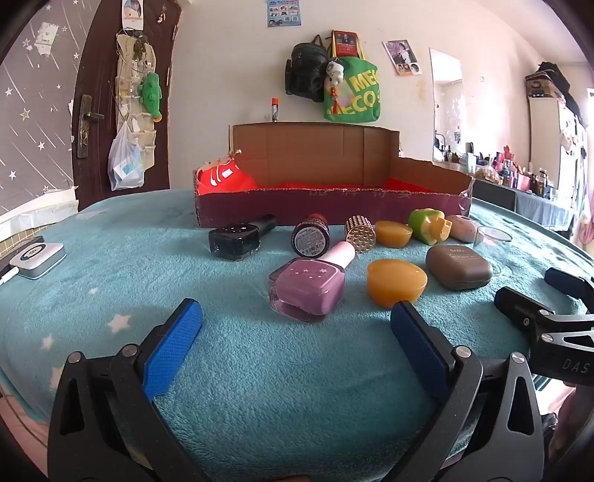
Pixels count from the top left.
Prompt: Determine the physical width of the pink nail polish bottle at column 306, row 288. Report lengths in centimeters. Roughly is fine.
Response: 4 centimeters

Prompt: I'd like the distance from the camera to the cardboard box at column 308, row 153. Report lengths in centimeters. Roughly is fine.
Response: That's 46 centimeters.

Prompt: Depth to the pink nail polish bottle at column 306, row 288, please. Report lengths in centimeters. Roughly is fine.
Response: Looks like 11 centimeters.

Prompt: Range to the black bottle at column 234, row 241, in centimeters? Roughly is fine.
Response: Close to 17 centimeters.

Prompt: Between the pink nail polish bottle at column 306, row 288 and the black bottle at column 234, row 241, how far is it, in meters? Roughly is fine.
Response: Approximately 0.08 meters.

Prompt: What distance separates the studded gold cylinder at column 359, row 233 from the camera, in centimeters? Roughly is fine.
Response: Somewhere near 18 centimeters.

